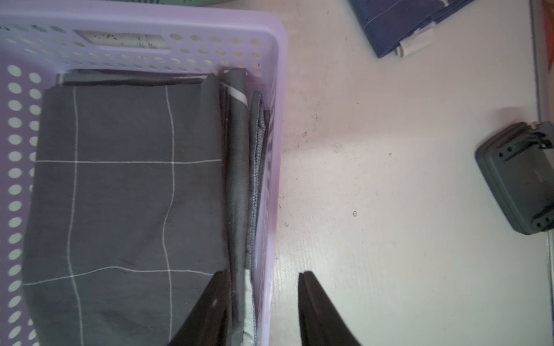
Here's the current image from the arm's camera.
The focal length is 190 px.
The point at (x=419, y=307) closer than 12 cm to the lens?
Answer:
nope
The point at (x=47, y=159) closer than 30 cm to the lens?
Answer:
yep
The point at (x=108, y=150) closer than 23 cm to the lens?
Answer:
yep
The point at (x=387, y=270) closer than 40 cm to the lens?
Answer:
yep
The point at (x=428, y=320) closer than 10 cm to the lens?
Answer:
nope
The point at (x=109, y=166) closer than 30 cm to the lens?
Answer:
yep
